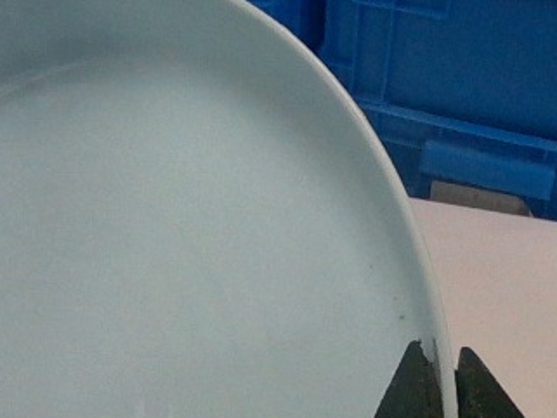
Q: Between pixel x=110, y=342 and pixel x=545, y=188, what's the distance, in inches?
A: 17.8 inches
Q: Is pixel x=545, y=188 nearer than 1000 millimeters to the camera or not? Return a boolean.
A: true
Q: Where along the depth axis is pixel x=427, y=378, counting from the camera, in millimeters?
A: 85 millimeters
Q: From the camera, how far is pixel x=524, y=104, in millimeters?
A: 504 millimeters
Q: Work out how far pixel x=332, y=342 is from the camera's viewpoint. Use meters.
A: 0.112 meters
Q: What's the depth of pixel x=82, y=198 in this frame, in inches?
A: 5.8 inches
